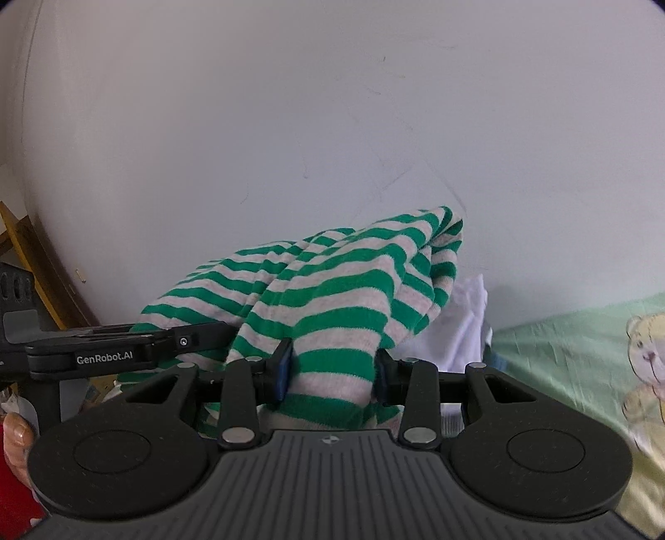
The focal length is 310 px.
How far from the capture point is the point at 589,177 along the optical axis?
27.1 centimetres

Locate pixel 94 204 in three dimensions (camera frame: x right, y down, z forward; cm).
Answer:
(-70.8, -19.0, 71.4)

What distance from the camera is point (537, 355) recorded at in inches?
13.32

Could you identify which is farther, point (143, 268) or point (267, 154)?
point (143, 268)

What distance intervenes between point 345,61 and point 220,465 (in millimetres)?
404

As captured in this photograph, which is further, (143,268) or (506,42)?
(143,268)

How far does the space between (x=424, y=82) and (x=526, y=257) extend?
26.4 cm

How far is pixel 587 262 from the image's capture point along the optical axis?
1.062 feet

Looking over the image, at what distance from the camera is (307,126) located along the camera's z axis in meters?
0.389

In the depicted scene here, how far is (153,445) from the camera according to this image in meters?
0.047

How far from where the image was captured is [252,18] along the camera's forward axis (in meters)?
0.316

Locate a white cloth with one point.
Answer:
(461, 316)

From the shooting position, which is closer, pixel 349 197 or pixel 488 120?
pixel 488 120

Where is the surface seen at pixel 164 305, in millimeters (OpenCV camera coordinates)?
(-120, 27, 200)

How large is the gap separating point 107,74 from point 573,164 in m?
0.861

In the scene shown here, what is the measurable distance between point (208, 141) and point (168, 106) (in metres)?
0.118

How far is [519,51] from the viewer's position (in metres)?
0.235

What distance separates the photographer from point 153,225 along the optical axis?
633 millimetres
